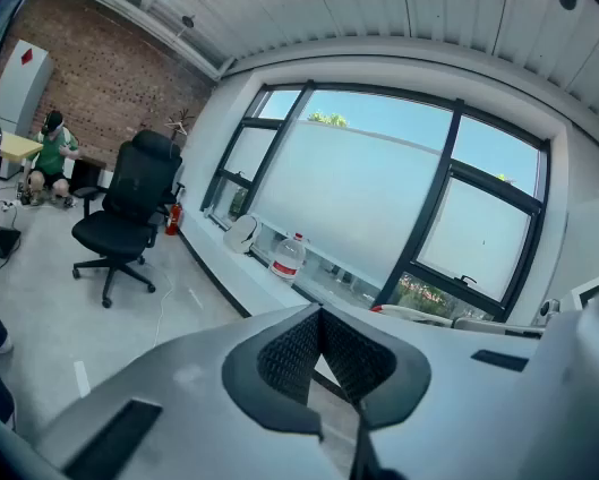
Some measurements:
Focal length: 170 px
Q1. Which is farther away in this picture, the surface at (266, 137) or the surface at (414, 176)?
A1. The surface at (266, 137)

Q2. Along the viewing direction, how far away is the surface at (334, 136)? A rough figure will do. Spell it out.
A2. One hundred fifty-one centimetres

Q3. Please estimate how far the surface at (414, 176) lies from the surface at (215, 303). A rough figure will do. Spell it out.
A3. Two hundred three centimetres

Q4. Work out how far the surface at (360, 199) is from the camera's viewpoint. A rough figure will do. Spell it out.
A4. One hundred thirty-six centimetres

